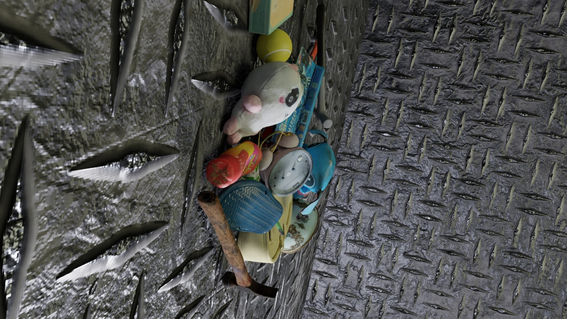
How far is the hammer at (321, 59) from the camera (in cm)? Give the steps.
Edge pixels: (318, 4), (326, 129)
True size parallel to the image plane: about 32.9 cm
Apparent size = sqrt((326 - 318)^2 + (129 - 4)^2) = 125 px
Focal length: about 410 px
Distance from the camera = focal length * true size / apparent size = 410 * 32.9 / 125 = 107.9 cm
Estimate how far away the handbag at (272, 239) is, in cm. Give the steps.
Edge pixels: (275, 196), (257, 262)
True size parallel to the image plane: about 16.5 cm
Apparent size = sqrt((275 - 257)^2 + (262 - 196)^2) = 68 px
Distance from the camera = focal length * true size / apparent size = 410 * 16.5 / 68 = 99.5 cm
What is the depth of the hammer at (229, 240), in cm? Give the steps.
Edge pixels: (202, 191), (272, 298)
True size parallel to the image plane: about 23.4 cm
Apparent size = sqrt((272 - 202)^2 + (298 - 191)^2) = 128 px
Distance from the camera = focal length * true size / apparent size = 410 * 23.4 / 128 = 75.0 cm
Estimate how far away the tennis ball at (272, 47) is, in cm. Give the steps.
Edge pixels: (256, 45), (292, 45)
True size parallel to the image plane: about 6.5 cm
Apparent size = 292 - 256 = 36 px
Distance from the camera = focal length * true size / apparent size = 410 * 6.5 / 36 = 74.0 cm
